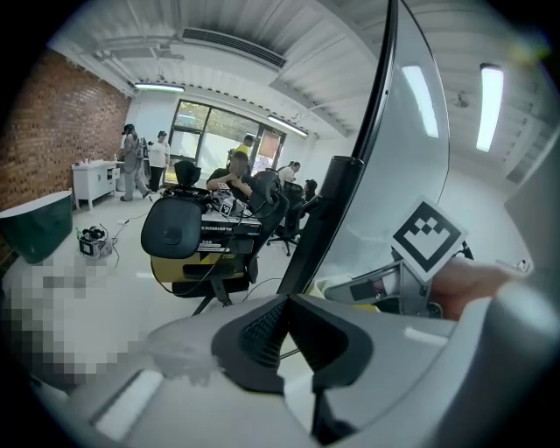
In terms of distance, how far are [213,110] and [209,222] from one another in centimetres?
353.8

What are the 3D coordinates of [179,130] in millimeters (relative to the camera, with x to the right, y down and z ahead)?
(-2357, -2189, 2217)

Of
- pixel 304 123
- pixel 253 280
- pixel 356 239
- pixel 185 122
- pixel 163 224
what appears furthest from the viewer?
pixel 304 123

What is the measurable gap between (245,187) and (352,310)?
126.4 centimetres

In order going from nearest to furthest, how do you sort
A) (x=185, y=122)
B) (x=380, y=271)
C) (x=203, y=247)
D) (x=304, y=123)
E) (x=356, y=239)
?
(x=380, y=271) < (x=356, y=239) < (x=203, y=247) < (x=185, y=122) < (x=304, y=123)

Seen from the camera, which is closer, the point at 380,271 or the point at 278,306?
the point at 278,306

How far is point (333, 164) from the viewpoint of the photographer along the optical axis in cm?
12.7

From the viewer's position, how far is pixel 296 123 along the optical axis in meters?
3.25

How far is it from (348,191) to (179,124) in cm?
390.5

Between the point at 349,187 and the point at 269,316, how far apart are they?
12.9cm

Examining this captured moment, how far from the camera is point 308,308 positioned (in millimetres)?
76

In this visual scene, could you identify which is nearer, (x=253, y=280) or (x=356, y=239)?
(x=356, y=239)

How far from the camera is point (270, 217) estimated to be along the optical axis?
29.33 inches

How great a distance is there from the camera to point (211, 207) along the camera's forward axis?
658mm

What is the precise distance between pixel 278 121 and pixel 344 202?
4008 mm

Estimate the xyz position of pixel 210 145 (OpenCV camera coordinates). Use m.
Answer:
(-1.717, -1.921, 2.684)

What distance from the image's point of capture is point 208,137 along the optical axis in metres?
2.60

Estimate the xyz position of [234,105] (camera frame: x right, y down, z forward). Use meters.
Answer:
(-1.158, -2.922, 2.460)

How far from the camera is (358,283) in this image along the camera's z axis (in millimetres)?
144

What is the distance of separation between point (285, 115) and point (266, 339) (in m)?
4.19

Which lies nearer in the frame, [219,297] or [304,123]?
[219,297]

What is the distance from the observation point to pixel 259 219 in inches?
29.48

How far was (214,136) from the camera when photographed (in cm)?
264.4
